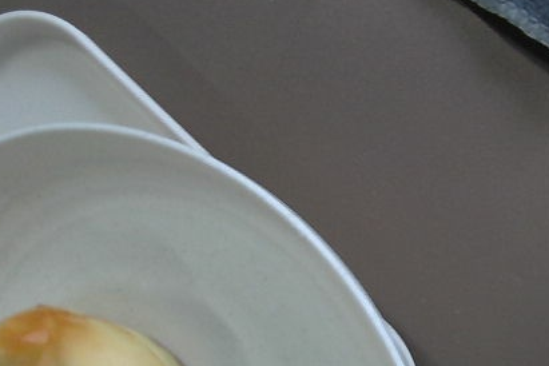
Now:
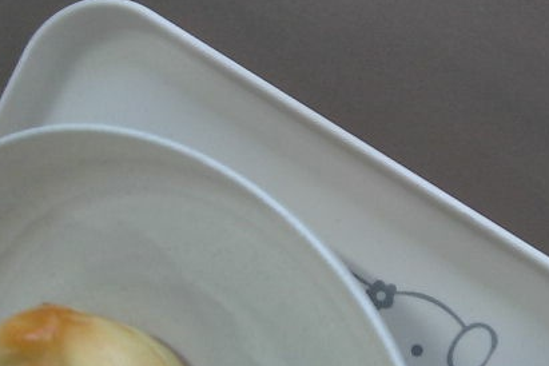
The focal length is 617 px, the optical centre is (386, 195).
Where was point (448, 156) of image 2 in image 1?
[314, 200]
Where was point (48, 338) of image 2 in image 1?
moved
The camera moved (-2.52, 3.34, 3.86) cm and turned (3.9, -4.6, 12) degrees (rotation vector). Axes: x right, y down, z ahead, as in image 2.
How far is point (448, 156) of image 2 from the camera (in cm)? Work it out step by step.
Same point in image 1: (314, 200)
Lens distortion: small
With the camera's turn undone = (314, 200) rotated by (-3.9, 4.6, -12) degrees = (370, 251)
Shift in y = 251 - 156 = 95 px
Pixels from centre = 251 - 195 = 56 px
Depth = (focal length * move down - pixels from centre * move ahead) / shift = (617 * 3.34 - 56 * 3.86) / 95 = (2060.78 - 216.16) / 95 = 1844.62 / 95 = 19.4 cm
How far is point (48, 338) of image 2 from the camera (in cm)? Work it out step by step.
Same point in image 1: it moved, so can't triangulate
Depth by eye: about 17.5 cm
